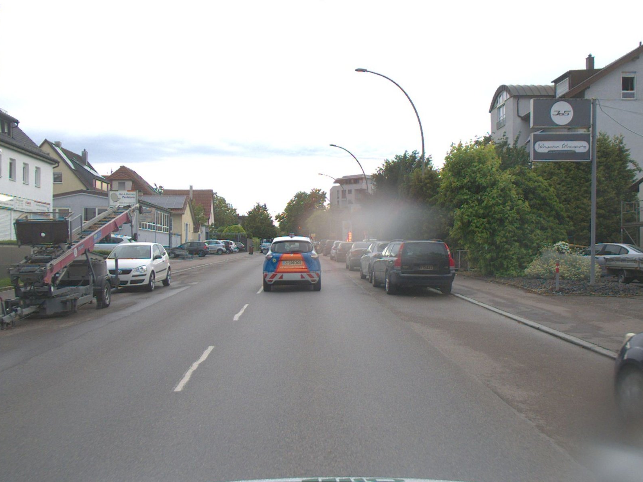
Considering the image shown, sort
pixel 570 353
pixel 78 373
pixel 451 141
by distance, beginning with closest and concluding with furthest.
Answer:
pixel 78 373 < pixel 570 353 < pixel 451 141

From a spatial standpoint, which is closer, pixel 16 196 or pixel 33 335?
pixel 33 335

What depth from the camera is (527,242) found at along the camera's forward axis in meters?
22.7

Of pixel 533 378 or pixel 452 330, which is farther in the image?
pixel 452 330

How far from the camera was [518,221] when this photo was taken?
2271 centimetres

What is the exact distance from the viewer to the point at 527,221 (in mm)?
22990

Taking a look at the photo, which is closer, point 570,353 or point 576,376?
point 576,376

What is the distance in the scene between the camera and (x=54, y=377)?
7.43 m

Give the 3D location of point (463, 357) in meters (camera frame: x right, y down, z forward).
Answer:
(1.79, 1.40, 8.21)

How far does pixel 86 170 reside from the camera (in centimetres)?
7654

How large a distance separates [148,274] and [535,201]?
45.2 feet

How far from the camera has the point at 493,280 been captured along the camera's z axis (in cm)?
2139

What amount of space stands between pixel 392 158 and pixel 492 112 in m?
10.1

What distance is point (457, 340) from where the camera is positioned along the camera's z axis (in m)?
9.65

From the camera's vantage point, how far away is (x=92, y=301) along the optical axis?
14614mm

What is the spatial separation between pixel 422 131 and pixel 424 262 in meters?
17.2

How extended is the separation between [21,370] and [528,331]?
7582mm

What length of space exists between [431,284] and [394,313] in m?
5.64

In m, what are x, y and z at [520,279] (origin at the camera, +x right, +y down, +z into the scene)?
(6.14, 1.13, 20.04)

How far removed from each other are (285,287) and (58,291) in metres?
6.55

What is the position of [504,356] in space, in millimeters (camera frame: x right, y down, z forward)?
(2369, 1419, 8388)

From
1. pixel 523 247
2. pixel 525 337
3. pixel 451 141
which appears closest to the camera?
pixel 525 337

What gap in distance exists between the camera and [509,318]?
1257 centimetres
